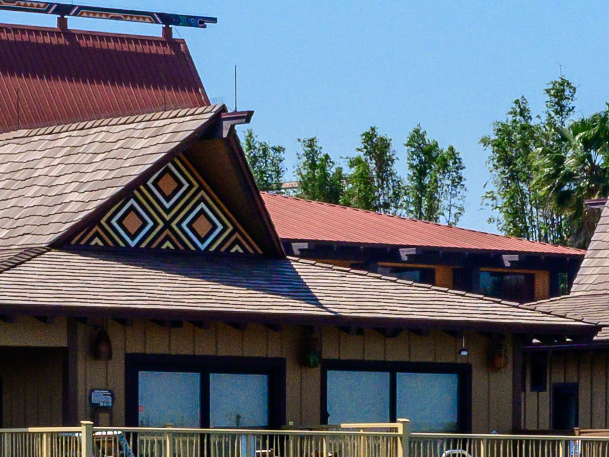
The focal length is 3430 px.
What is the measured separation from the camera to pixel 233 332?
38.6 metres

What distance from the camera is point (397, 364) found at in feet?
131

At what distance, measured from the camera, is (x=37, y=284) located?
36.7 meters

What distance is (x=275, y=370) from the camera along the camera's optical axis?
38974 millimetres

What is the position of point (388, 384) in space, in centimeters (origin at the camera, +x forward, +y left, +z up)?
(4009, -97, -181)

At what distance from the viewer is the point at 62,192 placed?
40.5 meters

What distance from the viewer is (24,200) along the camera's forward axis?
40.9 meters

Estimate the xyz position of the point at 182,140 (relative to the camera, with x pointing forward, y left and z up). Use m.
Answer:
(40.06, 1.41, 1.02)

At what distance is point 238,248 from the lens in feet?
135

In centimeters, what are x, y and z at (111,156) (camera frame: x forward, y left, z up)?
(4065, 227, 85)

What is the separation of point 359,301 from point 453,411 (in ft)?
7.92

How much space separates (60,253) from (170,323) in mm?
1990

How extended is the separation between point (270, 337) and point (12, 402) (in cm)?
301

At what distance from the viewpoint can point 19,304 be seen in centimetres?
3533

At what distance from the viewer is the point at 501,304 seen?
4073cm
